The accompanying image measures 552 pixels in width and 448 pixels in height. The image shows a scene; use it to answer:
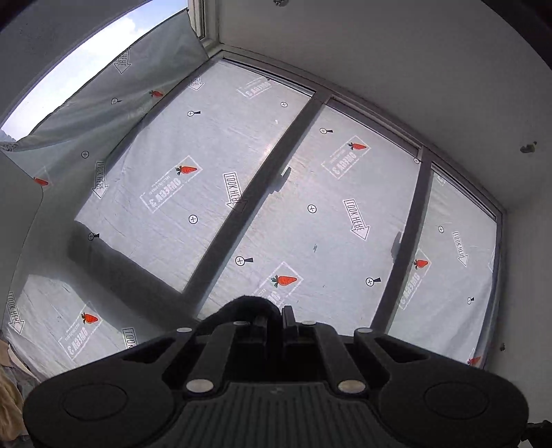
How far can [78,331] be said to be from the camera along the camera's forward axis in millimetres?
607

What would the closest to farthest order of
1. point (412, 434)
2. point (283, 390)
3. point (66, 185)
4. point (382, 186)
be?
1. point (412, 434)
2. point (283, 390)
3. point (66, 185)
4. point (382, 186)

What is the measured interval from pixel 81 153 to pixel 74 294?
0.466 metres

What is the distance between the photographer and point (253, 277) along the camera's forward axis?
73.5 centimetres

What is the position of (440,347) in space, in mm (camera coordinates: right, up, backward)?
(583, -344, -735)

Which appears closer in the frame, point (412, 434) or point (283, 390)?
point (412, 434)

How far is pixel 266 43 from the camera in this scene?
893 mm

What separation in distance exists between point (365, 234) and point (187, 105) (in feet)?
2.682

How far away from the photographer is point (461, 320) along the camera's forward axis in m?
0.769

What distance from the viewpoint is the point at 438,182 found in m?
0.909

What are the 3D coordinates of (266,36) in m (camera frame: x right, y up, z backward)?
(-0.041, 0.951, -0.854)

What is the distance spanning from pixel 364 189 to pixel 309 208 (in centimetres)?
22.3

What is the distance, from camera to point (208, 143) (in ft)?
2.690

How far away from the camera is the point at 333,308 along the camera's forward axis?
2.428ft

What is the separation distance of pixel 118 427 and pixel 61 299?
875 mm

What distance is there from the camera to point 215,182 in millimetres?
785

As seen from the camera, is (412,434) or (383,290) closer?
(412,434)
